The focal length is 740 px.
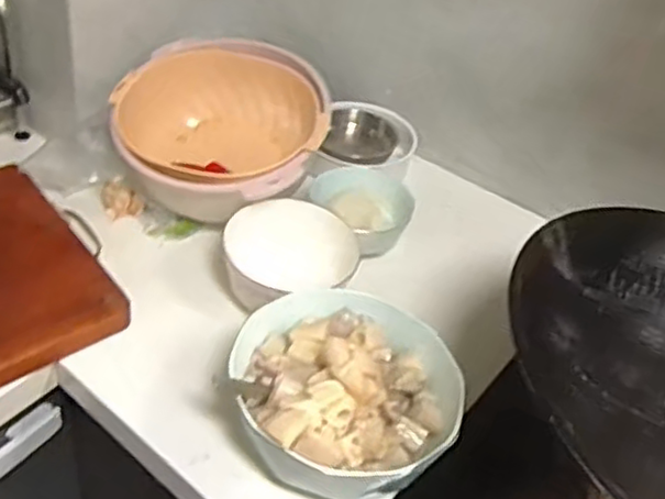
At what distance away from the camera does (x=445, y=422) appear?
70.3 centimetres

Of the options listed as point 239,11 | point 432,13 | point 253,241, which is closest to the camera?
point 253,241

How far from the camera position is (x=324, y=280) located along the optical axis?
0.81m

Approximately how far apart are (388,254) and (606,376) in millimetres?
291

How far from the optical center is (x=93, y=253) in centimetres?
84.4

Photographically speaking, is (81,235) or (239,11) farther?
(239,11)

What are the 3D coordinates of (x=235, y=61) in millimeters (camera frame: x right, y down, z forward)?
(-128, -249, 953)

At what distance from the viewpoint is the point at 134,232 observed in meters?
0.89

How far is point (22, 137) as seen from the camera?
3.385ft

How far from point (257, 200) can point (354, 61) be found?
45.7 centimetres

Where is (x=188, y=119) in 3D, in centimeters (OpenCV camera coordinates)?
(-19.6, -17.7, 97.6)

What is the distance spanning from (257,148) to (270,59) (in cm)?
12.1

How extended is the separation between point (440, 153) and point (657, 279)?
431 millimetres

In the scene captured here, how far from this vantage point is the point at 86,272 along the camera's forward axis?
80.0 centimetres

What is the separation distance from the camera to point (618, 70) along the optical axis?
1015 millimetres

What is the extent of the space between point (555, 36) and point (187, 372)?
65.4 centimetres

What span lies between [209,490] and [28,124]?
622mm

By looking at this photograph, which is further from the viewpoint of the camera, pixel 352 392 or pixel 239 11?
pixel 239 11

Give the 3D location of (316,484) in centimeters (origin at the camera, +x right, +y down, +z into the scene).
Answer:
(-1.8, 20.9, 68.7)

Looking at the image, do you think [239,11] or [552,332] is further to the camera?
[239,11]

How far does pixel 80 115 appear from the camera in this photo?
3.158ft

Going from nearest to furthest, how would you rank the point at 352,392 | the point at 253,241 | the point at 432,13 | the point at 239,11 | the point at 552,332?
the point at 352,392 → the point at 552,332 → the point at 253,241 → the point at 432,13 → the point at 239,11

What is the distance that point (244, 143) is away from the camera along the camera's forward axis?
3.282 ft
